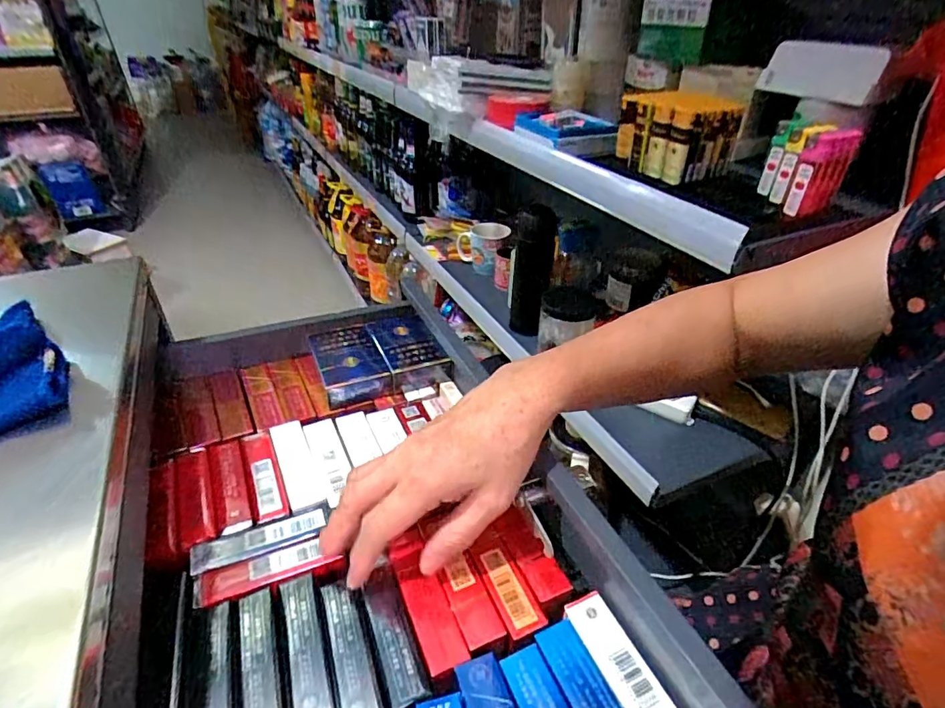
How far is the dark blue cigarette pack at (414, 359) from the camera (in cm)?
46.1
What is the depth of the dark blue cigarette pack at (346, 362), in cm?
44.7
